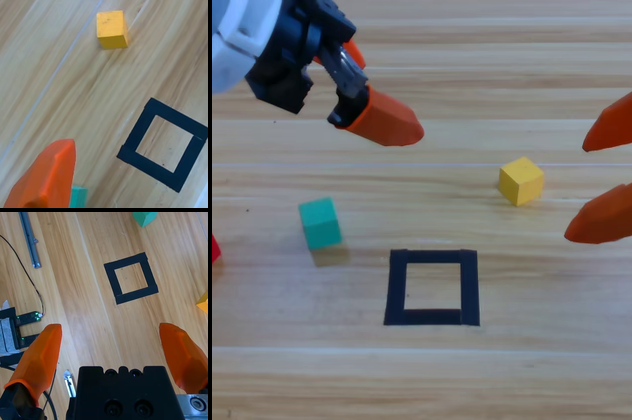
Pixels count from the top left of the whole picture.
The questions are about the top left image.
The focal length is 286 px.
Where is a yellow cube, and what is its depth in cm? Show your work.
Pixel: (111, 30)
Endpoints: (110, 11), (113, 48)
Size in the image = sqrt((113 - 110)^2 + (48 - 11)^2) = 37 px
Physical size: about 5.4 cm
Distance from the camera = focal length * physical size / size in the image = 286 * 5.4 / 37 = 41.7 cm
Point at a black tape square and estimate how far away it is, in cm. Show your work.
Pixel: (136, 130)
Endpoints: (132, 127), (195, 161)
Size in the image = sqrt((195 - 132)^2 + (161 - 127)^2) = 72 px
Physical size: about 10.3 cm
Distance from the camera = focal length * physical size / size in the image = 286 * 10.3 / 72 = 40.9 cm
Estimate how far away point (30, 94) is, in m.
0.447
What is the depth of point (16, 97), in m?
0.449
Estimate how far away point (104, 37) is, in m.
0.408
